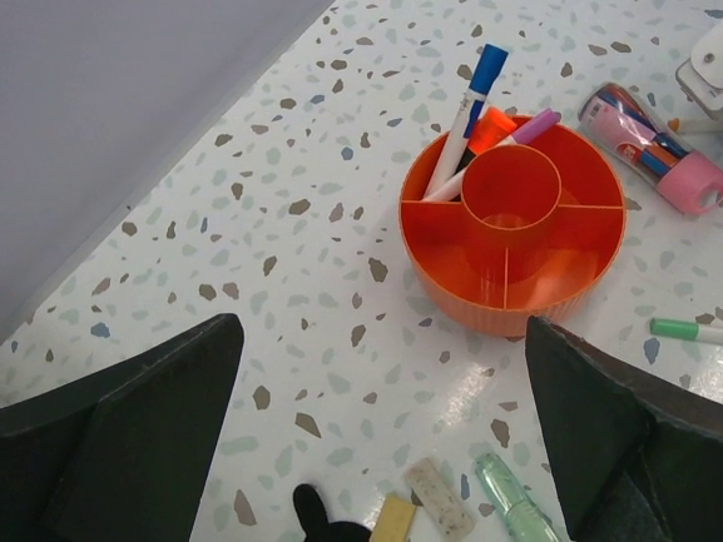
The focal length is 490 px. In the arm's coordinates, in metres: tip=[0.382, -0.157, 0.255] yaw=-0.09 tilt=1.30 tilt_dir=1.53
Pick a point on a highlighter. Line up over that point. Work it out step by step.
Highlighter: at (528, 523)
Where the gripper would land: (452, 417)
Offset right in the picture ≈ 0.048 m
Offset up in the picture ≈ -0.069 m
Picture right, in the arm's axes = (cos(yaw), sin(yaw)) = (cos(-0.09), sin(-0.09)) = (0.996, -0.090)
Picture up, in the arm's axes = (-sin(yaw), cos(yaw)) = (0.090, 0.996)
Move = offset right × picture right + offset up × picture up = 0.048 × (0.996, -0.090) + (-0.069) × (0.090, 0.996) = (0.042, -0.073) m
Target = tip + move = (0.382, -0.157) + (0.042, -0.073) = (0.424, -0.230) m
Distance to move = √(0.042² + (-0.073)²) = 0.084 m
Lined up to begin with (within 0.02 m)? 0.084 ≥ 0.02, so no
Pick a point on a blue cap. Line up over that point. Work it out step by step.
Blue cap: at (491, 60)
Where the gripper would land: (452, 417)
Offset right in the picture ≈ 0.047 m
Offset up in the picture ≈ 0.208 m
Picture right, in the arm's axes = (cos(yaw), sin(yaw)) = (cos(-0.09), sin(-0.09)) = (0.996, -0.090)
Picture up, in the arm's axes = (-sin(yaw), cos(yaw)) = (0.090, 0.996)
Move = offset right × picture right + offset up × picture up = 0.047 × (0.996, -0.090) + 0.208 × (0.090, 0.996) = (0.066, 0.203) m
Target = tip + move = (0.382, -0.157) + (0.066, 0.203) = (0.448, 0.046) m
Distance to move = √(0.066² + 0.203²) = 0.213 m
Lined up to begin with (within 0.02 m)? 0.213 ≥ 0.02, so no
